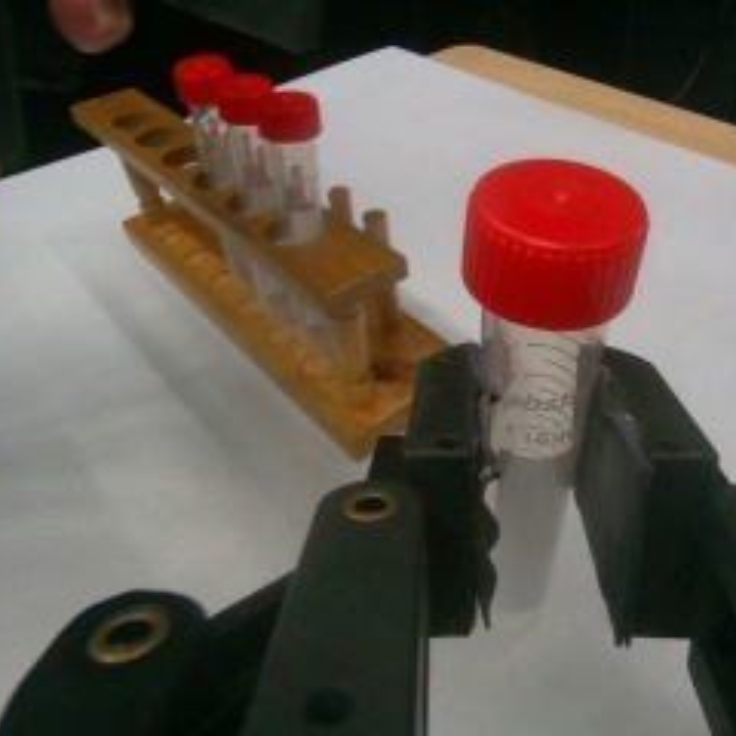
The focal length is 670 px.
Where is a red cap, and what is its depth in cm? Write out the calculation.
Pixel: (553, 213)
Edges: (467, 232), (640, 257)
Size in the image = √((640 - 467)² + (257 - 232)²) = 175 px
Real size ≈ 1.7 cm
Distance = focal length × real size / size in the image = 670 × 1.7 / 175 = 6.5 cm
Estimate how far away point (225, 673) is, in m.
0.061
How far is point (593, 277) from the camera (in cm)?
6.2
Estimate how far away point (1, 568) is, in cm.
24.6
